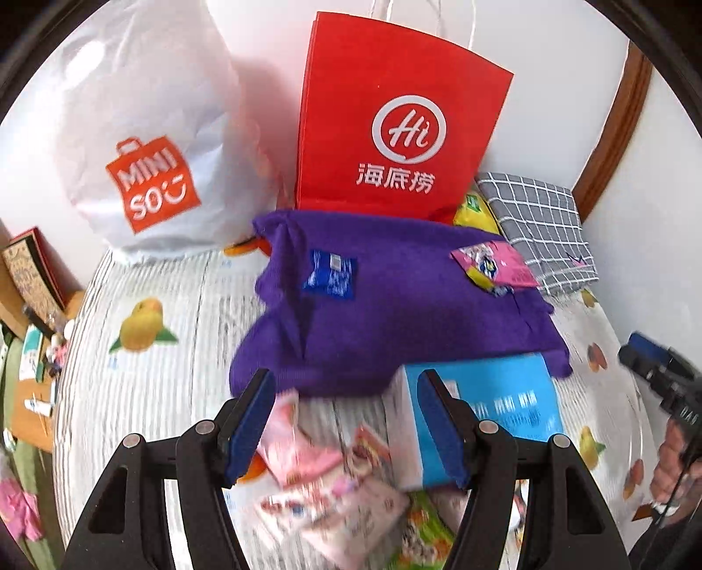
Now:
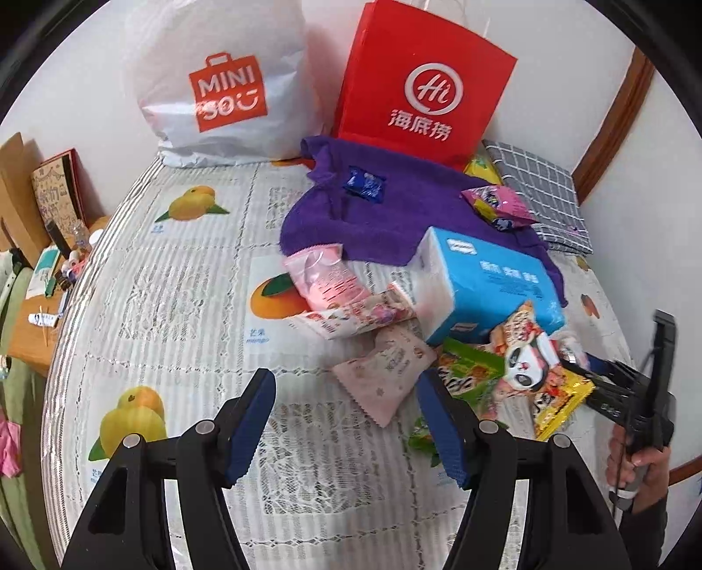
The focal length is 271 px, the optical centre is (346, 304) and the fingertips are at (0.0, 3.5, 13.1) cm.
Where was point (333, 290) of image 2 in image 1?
[291, 462]
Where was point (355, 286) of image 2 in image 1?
[313, 458]
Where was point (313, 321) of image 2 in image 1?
[269, 516]
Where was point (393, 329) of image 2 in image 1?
[360, 489]
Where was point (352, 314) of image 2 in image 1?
[308, 501]
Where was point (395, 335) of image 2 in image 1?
[362, 496]
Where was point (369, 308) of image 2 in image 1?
[328, 485]
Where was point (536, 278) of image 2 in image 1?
[534, 395]
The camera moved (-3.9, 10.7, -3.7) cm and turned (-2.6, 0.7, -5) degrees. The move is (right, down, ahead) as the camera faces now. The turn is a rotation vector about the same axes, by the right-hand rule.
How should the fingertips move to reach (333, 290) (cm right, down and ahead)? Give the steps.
Same point in image 1: (291, 462)
Lens distortion: too large to triangulate
Depth by eye ≈ 20.3 cm
Right of the camera = (x - centre x) × depth / focal length = (333 - 346) × 20.3 / 271 = -1.0 cm
Down from the camera = (y - centre y) × depth / focal length = (290 - 304) × 20.3 / 271 = -1.0 cm
Offset = (right, down, depth) - fingertips = (-1.0, -1.0, 20.3) - (0.0, 3.5, 13.1) = (-1.0, -4.5, 7.2) cm
Between the fingers? no
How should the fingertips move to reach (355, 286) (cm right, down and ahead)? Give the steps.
Same point in image 1: (313, 458)
Lens distortion: too large to triangulate
Depth by eye ≈ 20.3 cm
Right of the camera = (x - centre x) × depth / focal length = (355 - 346) × 20.3 / 271 = 0.7 cm
Down from the camera = (y - centre y) × depth / focal length = (286 - 304) × 20.3 / 271 = -1.3 cm
Offset = (right, down, depth) - fingertips = (0.7, -1.3, 20.3) - (0.0, 3.5, 13.1) = (0.7, -4.8, 7.2) cm
Between the fingers? no
